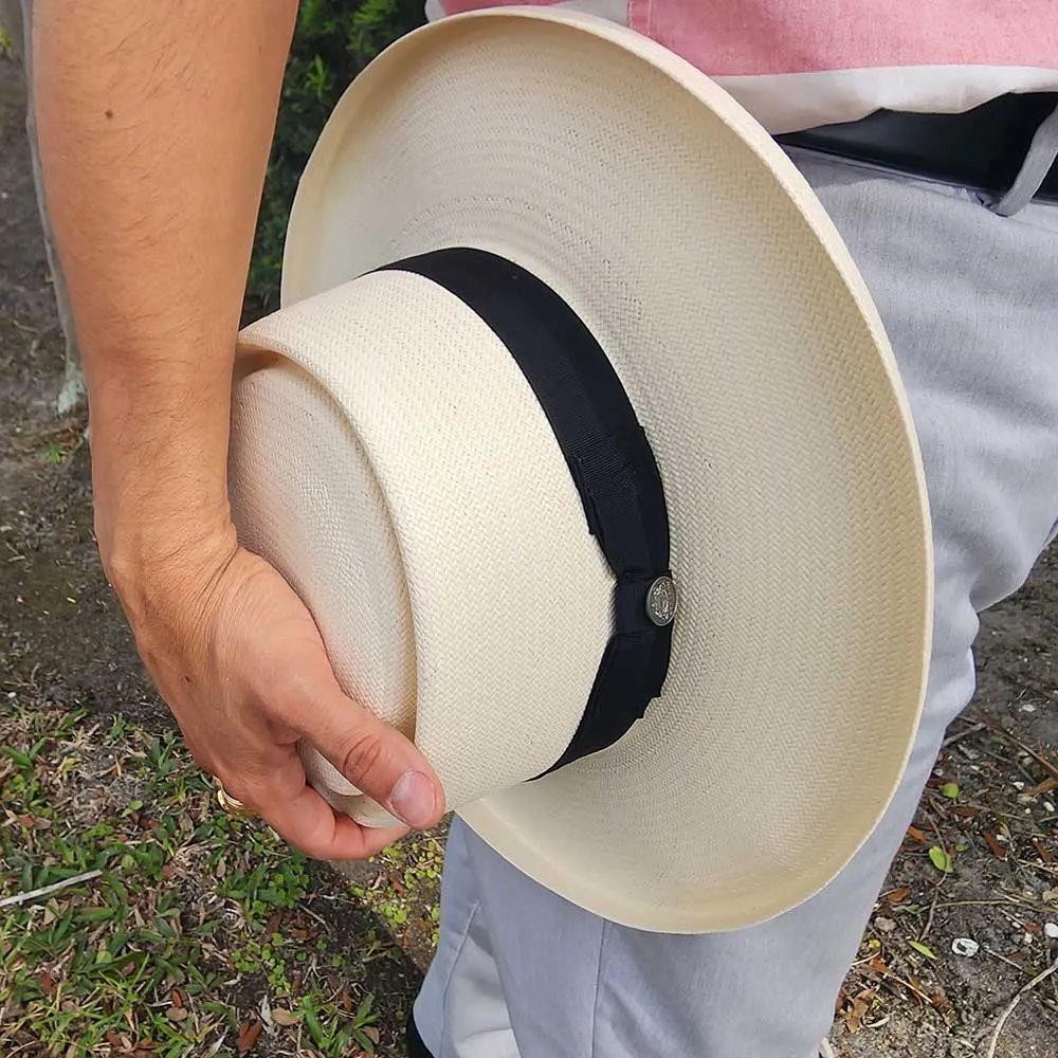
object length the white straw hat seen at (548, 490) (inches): 13.3
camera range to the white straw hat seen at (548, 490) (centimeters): 63.2
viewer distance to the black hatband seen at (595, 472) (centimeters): 64.0
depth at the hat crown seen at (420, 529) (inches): 24.0
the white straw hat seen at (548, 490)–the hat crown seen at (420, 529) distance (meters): 0.051
